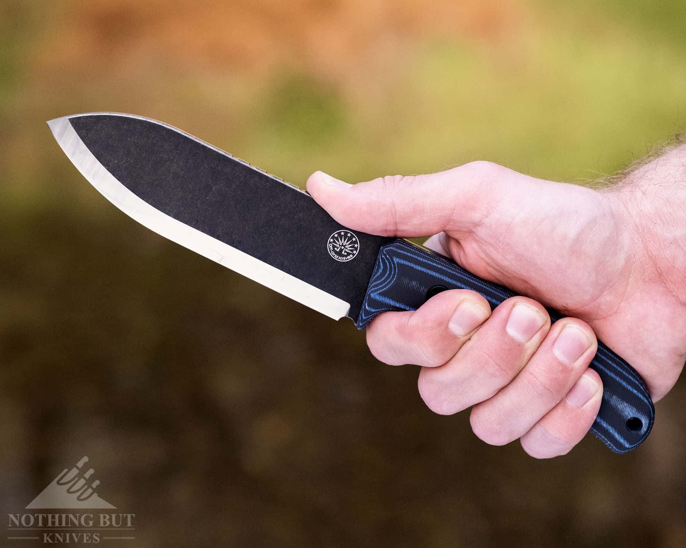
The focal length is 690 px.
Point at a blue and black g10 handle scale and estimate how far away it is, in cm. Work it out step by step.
Location: (439, 274)
Edges: (377, 258), (653, 421)
Apparent size = √((653 - 377)² + (421 - 258)²) = 321 px
Actual size ≈ 12.6 cm
Depth = focal length · actual size / apparent size = 690 · 12.6 / 321 = 27.1 cm
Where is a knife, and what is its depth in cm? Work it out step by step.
Location: (294, 239)
Edges: (51, 125), (652, 412)
Apparent size = √((652 - 51)² + (412 - 125)²) = 666 px
Actual size ≈ 26.1 cm
Depth = focal length · actual size / apparent size = 690 · 26.1 / 666 = 27.0 cm
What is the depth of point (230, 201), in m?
0.270
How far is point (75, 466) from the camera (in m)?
0.380
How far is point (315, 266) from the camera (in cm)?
27.4
